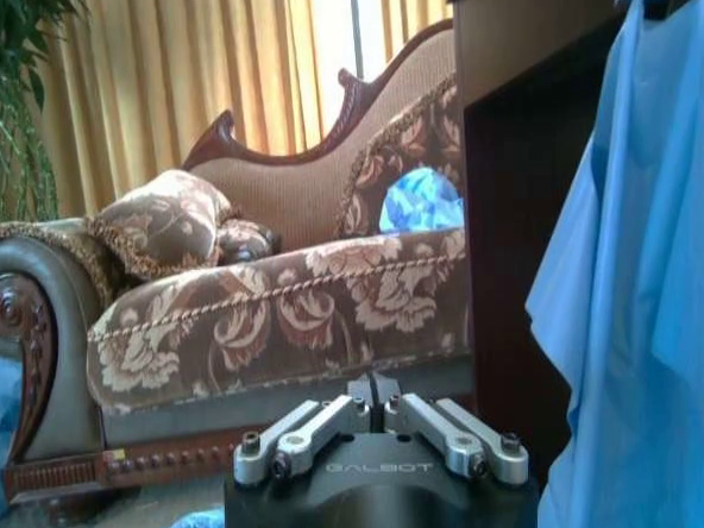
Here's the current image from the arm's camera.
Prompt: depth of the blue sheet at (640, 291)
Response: 0.7 feet

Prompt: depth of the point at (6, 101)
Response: 5.8 feet

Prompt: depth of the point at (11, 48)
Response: 5.7 feet

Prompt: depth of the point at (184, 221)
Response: 3.7 feet

